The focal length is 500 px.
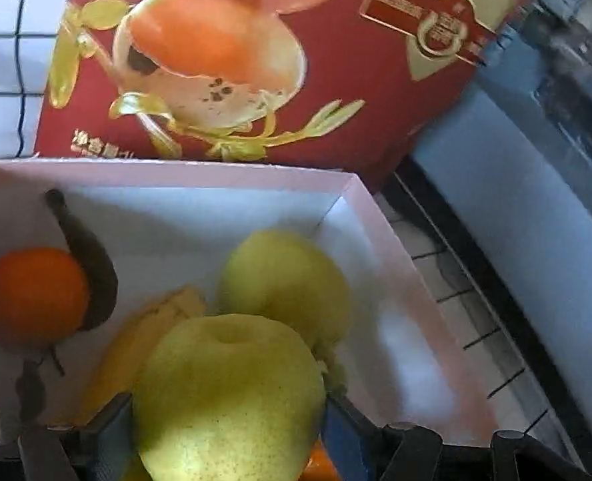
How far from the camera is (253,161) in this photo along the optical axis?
253mm

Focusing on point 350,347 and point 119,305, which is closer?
point 119,305

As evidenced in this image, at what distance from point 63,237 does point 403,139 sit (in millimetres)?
218

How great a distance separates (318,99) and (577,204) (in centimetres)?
19.1

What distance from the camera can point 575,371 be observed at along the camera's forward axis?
29.8 cm

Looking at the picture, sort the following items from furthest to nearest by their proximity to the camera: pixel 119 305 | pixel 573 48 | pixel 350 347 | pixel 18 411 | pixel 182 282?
pixel 573 48 → pixel 350 347 → pixel 182 282 → pixel 119 305 → pixel 18 411

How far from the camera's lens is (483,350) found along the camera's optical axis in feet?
1.14

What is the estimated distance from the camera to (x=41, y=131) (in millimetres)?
223

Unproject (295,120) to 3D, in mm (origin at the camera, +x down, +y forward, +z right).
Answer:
(-59, 243, 0)

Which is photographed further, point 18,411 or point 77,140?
point 77,140

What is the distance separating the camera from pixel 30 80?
238mm

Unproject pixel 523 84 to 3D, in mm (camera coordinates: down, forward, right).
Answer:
(-131, 371, 192)

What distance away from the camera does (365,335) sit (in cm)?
26.5

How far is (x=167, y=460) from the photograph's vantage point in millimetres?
116

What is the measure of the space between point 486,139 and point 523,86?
0.08m

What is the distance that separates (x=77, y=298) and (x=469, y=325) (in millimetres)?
280

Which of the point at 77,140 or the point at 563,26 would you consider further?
the point at 563,26

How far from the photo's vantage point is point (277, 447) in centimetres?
11.7

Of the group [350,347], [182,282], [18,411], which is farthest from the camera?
[350,347]

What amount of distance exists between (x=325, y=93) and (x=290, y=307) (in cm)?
10.6

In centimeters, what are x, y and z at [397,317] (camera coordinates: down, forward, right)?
(3.8, 24.9, 5.2)

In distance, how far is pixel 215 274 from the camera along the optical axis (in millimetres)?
244

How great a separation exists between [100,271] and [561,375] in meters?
0.30
